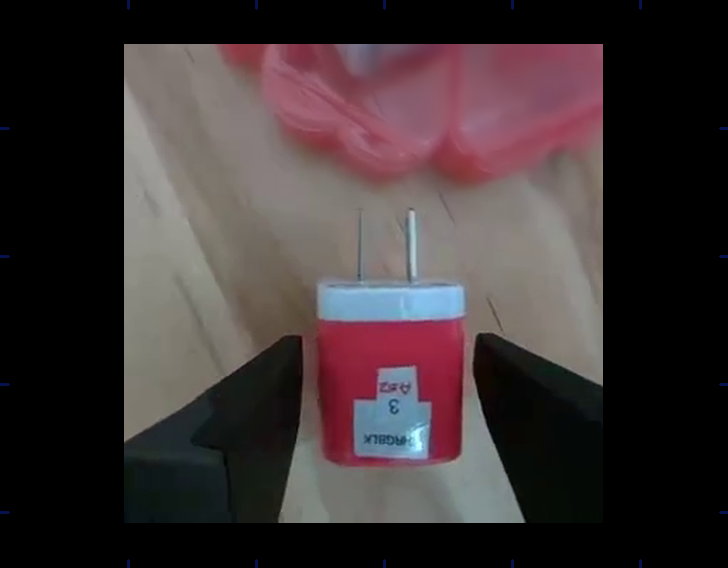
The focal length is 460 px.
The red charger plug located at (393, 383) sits 0.6 inches from the gripper's fingertips.
